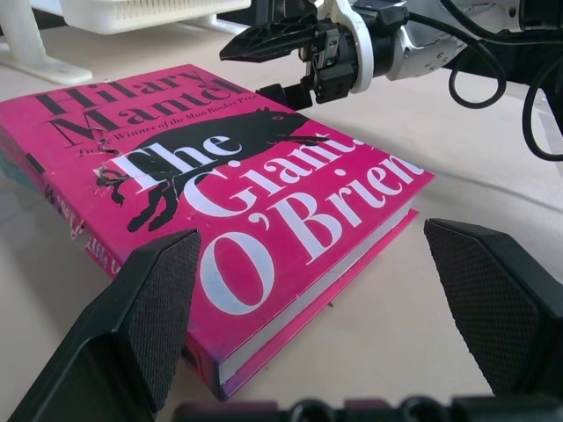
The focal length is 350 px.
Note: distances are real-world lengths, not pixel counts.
Point (206, 189) and point (282, 333) are 0.08 m apart.
The depth of point (528, 352) is 0.06 m.
Point (119, 145) lies at roughly 0.20 m from the camera.
Point (528, 352) and point (178, 245) sit about 0.08 m from each other.
The segment joining point (310, 214) and point (119, 145) has a length of 0.12 m.
Depth comparison of point (310, 214) and point (178, 245): the farther is point (310, 214).
